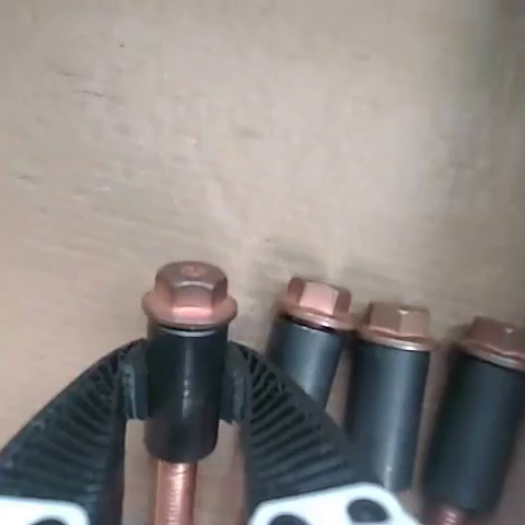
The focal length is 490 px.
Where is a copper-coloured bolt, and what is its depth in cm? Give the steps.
Location: (316, 303)
Edges: (284, 295), (348, 312)
Apparent size = sqrt((348 - 284)^2 + (312 - 295)^2) = 66 px
Physical size: about 1.8 cm
Depth = focal length * physical size / apparent size = 490 * 1.8 / 66 = 13.4 cm
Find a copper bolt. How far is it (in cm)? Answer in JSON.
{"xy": [175, 476], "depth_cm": 12.0}
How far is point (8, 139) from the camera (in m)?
0.146
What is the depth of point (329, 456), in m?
0.087
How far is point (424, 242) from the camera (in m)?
0.139
